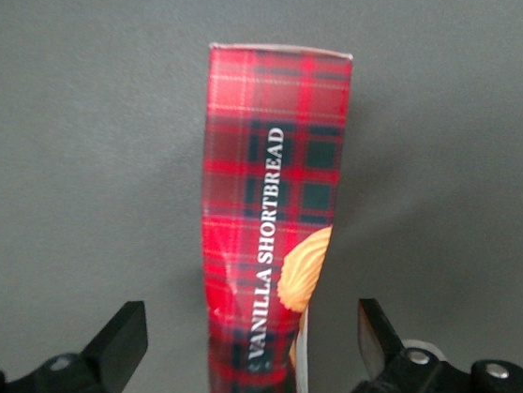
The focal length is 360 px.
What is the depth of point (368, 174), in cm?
20.3
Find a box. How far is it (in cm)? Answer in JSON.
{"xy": [269, 209], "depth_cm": 10.5}
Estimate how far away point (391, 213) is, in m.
0.20
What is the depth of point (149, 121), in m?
0.20
